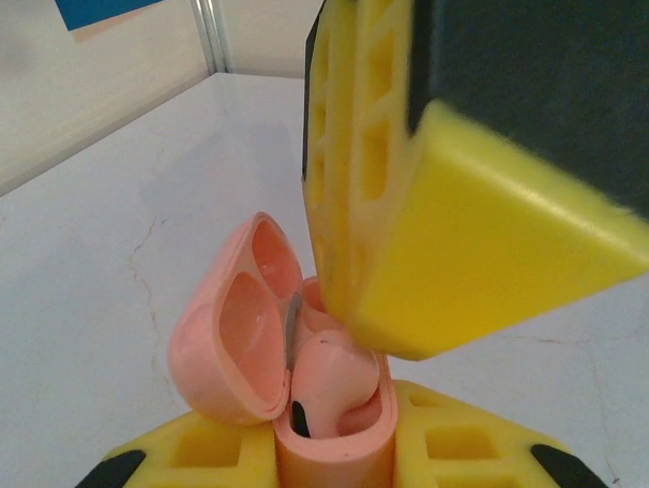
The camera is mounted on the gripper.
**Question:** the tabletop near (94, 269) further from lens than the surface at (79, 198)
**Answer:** No.

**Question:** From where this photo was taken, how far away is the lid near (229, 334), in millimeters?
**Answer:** About 68 millimeters.

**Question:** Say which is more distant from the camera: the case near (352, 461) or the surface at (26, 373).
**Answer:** The surface at (26, 373).

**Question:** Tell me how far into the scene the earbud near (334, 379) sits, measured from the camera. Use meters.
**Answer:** About 0.068 meters.

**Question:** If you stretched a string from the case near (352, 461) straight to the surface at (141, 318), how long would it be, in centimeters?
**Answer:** About 30.6 centimeters.

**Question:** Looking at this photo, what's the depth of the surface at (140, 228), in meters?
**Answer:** About 0.421 meters.

